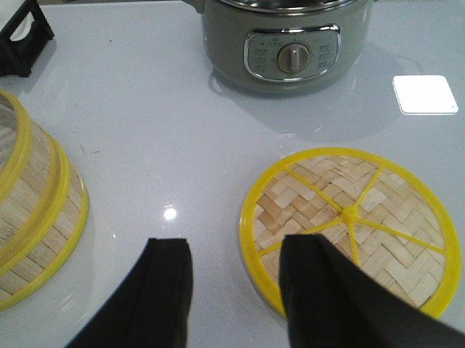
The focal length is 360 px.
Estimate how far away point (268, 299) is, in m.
0.343
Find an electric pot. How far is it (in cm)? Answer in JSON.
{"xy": [275, 46], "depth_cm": 44.2}
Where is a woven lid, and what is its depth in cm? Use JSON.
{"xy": [347, 195], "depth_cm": 38.3}
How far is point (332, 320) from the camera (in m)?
0.081
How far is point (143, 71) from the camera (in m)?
0.592
